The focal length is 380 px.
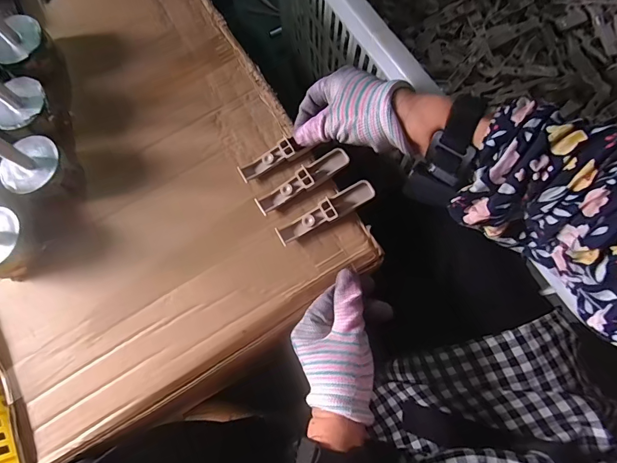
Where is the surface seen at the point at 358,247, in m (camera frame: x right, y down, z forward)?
(0.046, 0.015, 0.358)

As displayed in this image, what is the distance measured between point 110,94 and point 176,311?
271 mm

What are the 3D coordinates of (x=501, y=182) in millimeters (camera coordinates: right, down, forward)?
(141, -36, 287)

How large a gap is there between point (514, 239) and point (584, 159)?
0.09 metres

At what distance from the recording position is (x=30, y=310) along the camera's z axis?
1.169 ft

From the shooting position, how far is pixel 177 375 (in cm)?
33.0

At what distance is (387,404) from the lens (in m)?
0.43

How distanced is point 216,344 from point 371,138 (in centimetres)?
22.7

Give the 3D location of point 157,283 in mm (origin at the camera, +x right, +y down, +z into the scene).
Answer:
(-146, 50, 356)

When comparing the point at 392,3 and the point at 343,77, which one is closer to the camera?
the point at 343,77

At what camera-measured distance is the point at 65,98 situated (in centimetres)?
42.5

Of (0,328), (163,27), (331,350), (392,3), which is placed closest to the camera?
(331,350)

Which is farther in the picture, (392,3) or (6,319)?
(392,3)

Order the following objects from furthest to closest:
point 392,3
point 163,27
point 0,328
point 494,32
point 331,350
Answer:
1. point 392,3
2. point 494,32
3. point 163,27
4. point 0,328
5. point 331,350

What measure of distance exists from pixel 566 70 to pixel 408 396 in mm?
574

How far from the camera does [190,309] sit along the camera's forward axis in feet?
1.14

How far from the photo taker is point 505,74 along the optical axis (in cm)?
61.9

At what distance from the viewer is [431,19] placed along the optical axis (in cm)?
70.2

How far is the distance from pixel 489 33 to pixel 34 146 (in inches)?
27.73

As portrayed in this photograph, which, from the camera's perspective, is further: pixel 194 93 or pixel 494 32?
pixel 494 32

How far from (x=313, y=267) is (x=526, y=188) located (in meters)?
0.18

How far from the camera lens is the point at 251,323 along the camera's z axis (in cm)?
34.0

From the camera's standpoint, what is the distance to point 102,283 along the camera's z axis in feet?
1.18
